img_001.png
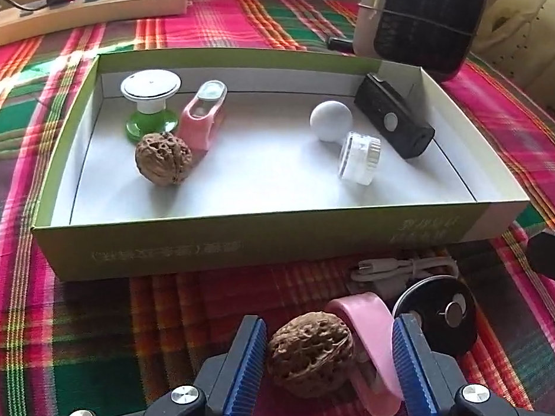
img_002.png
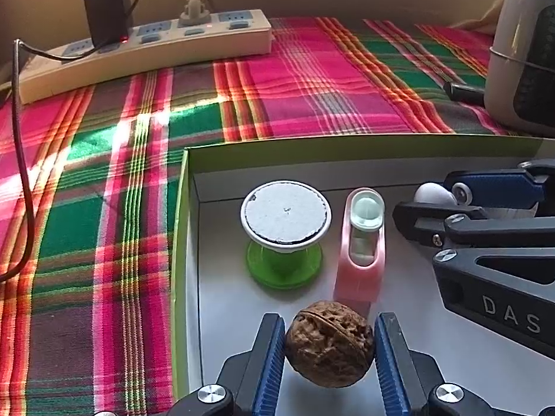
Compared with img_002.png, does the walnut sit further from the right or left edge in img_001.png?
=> right
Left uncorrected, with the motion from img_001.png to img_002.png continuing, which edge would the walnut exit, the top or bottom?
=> bottom
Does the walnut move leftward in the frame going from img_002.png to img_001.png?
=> yes
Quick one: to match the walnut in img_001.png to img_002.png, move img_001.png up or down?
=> down
